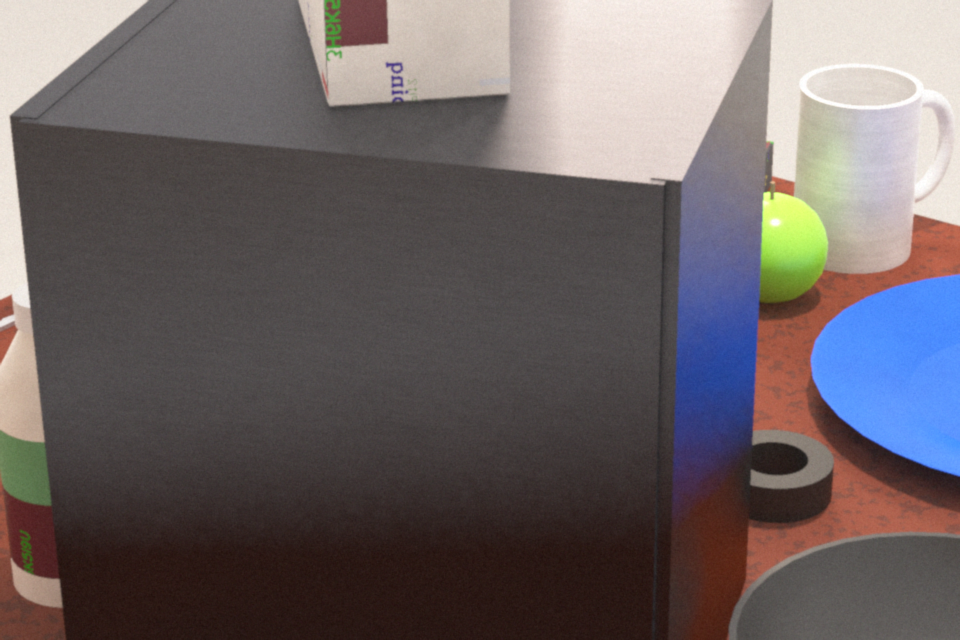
1. Depth reading at the mug @ (866, 161), in centimeters?
About 132.7 centimeters
2. am i right that the point at (863, 342) is further from camera than the point at (557, 548)
Yes
3. Depth difference? the point at (887, 367) vs. the point at (37, 485). In centimeters, please.
About 20.6 centimeters
